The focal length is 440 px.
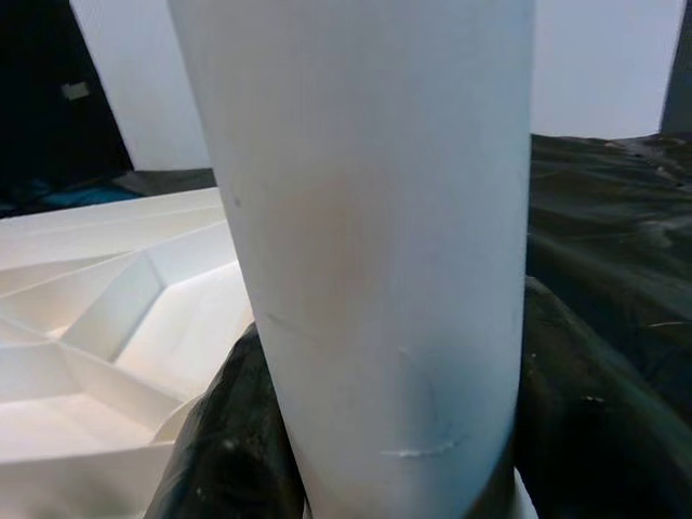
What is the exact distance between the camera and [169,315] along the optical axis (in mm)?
270

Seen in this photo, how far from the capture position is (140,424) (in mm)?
196

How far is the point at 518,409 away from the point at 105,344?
23.4 centimetres

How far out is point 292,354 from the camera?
0.06m

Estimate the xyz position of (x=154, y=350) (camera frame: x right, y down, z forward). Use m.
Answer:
(-0.104, 0.053, 0.239)

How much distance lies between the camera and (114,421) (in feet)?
0.66

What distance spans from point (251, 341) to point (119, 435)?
16.3 cm

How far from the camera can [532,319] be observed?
0.210ft

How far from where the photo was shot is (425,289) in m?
0.05

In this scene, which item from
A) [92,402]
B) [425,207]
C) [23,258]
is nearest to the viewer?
[425,207]

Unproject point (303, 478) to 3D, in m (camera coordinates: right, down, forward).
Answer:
(-0.006, 0.032, 0.063)

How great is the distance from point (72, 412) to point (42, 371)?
0.100 ft

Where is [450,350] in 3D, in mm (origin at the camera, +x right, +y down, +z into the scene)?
(13, 12, 52)

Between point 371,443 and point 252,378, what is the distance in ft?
0.06

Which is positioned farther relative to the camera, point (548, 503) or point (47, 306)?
point (47, 306)

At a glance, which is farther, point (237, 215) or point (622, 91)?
point (622, 91)

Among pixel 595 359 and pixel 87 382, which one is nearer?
pixel 595 359

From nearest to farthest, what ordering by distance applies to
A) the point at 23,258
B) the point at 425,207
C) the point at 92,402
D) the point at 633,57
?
1. the point at 425,207
2. the point at 92,402
3. the point at 23,258
4. the point at 633,57

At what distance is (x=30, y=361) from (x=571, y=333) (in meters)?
0.25

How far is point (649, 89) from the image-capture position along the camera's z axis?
19.03 inches

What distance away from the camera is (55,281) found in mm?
277

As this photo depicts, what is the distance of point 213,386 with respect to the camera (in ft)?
0.21
